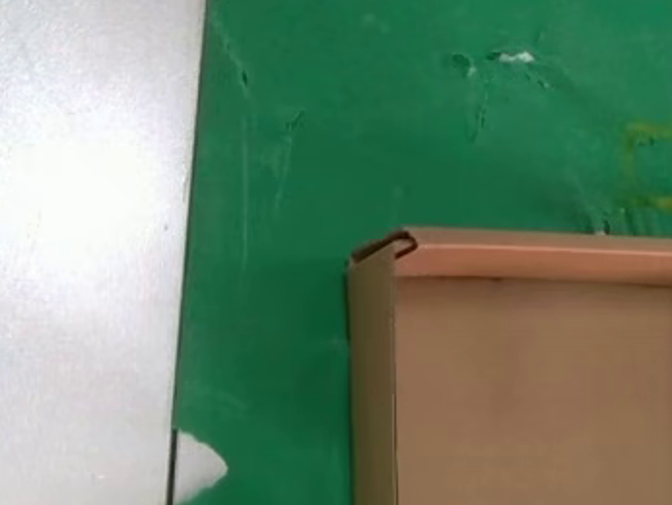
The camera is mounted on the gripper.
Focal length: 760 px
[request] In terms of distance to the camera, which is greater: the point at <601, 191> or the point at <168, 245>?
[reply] The point at <601, 191>
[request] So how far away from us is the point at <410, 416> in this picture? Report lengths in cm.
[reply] Approximately 27.1 cm
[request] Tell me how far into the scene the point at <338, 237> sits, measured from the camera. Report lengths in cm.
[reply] Approximately 27.6 cm
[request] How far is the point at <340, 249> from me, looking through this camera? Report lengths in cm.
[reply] Approximately 27.6 cm
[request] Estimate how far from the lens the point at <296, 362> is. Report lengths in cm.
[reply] Approximately 26.4 cm
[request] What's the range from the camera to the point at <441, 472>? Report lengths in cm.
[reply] Approximately 27.0 cm
